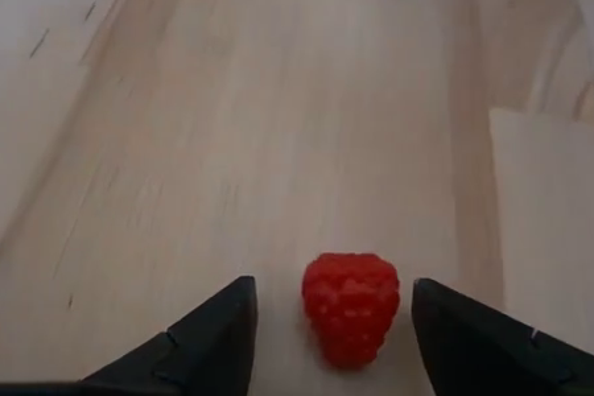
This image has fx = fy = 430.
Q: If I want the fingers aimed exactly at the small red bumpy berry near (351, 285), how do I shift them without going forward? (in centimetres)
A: 0.3 centimeters right and 0.8 centimeters up should do it.
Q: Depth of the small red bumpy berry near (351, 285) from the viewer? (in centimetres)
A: 10.0 centimeters from the camera.
